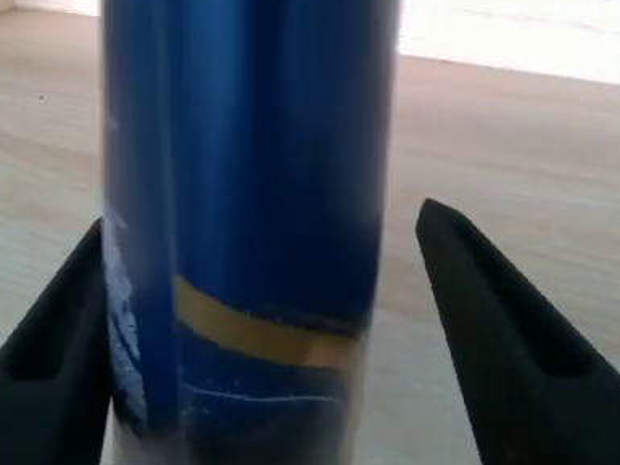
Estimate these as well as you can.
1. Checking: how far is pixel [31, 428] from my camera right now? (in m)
0.066 m or so.
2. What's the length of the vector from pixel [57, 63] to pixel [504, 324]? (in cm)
Around 37.7 cm.
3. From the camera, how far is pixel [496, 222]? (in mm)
Looks like 256 mm.
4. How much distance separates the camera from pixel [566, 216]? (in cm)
Maybe 26.5 cm.
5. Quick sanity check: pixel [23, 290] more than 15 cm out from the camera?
Yes.
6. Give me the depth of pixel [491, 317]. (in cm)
It's 9.7 cm away.
